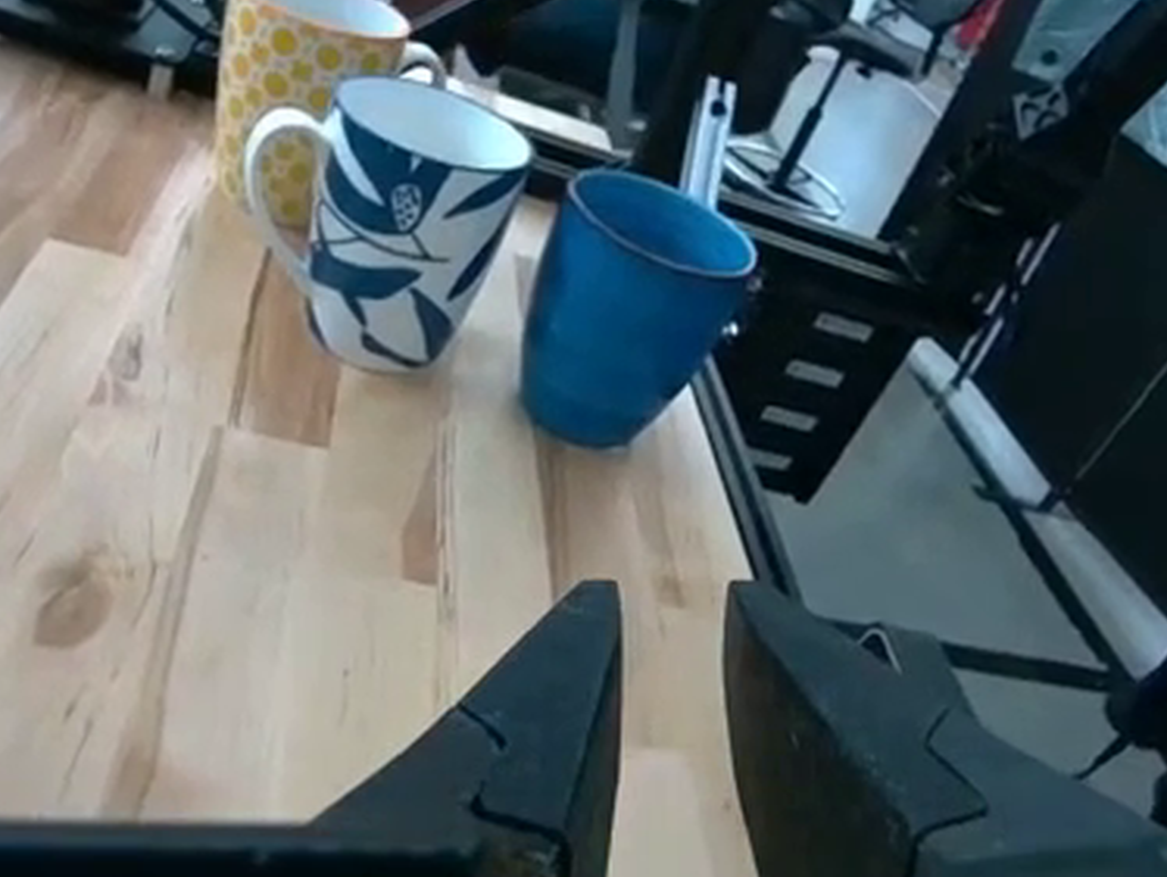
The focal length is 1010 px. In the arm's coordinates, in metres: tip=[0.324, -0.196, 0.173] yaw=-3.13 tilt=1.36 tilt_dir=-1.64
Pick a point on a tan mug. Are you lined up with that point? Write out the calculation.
Tan mug: at (313, 35)
Spot straight below the gripper: below the image
Gap right in the image ≈ -0.124 m
Gap up in the image ≈ 0.406 m
Image right, in the arm's axes = (cos(yaw), sin(yaw)) = (cos(-3.13), sin(-3.13)) = (-1.000, -0.012)
Image up, in the arm's axes = (-sin(yaw), cos(yaw)) = (0.012, -1.000)
Move = gap right × image right + gap up × image up = -0.124 × (-1.000, -0.012) + 0.406 × (0.012, -1.000) = (0.129, -0.405) m
Goal = tip + move = (0.324, -0.196) + (0.129, -0.405) = (0.453, -0.601) m
Length of the move = √(0.129² + (-0.405)²) = 0.425 m
Lined up (within 0.02 m)? 0.425 ≥ 0.02, so no
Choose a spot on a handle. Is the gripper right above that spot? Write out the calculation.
Handle: at (285, 120)
Spot straight below the gripper: below the image
Gap right in the image ≈ -0.111 m
Gap up in the image ≈ 0.315 m
Image right, in the arm's axes = (cos(yaw), sin(yaw)) = (cos(-3.13), sin(-3.13)) = (-1.000, -0.012)
Image up, in the arm's axes = (-sin(yaw), cos(yaw)) = (0.012, -1.000)
Move = gap right × image right + gap up × image up = -0.111 × (-1.000, -0.012) + 0.315 × (0.012, -1.000) = (0.115, -0.314) m
Goal = tip + move = (0.324, -0.196) + (0.115, -0.314) = (0.439, -0.510) m
Length of the move = √(0.115² + (-0.314)²) = 0.334 m
Lined up (within 0.02 m)? 0.334 ≥ 0.02, so no
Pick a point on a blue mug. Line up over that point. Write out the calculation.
Blue mug: at (644, 266)
Spot straight below the gripper: below the image
Gap right in the image ≈ 0.037 m
Gap up in the image ≈ 0.293 m
Image right, in the arm's axes = (cos(yaw), sin(yaw)) = (cos(-3.13), sin(-3.13)) = (-1.000, -0.012)
Image up, in the arm's axes = (-sin(yaw), cos(yaw)) = (0.012, -1.000)
Move = gap right × image right + gap up × image up = 0.037 × (-1.000, -0.012) + 0.293 × (0.012, -1.000) = (-0.033, -0.293) m
Goal = tip + move = (0.324, -0.196) + (-0.033, -0.293) = (0.291, -0.489) m
Length of the move = √((-0.033)² + (-0.293)²) = 0.295 m
Lined up before the move (within 0.02 m)? 0.295 ≥ 0.02, so no
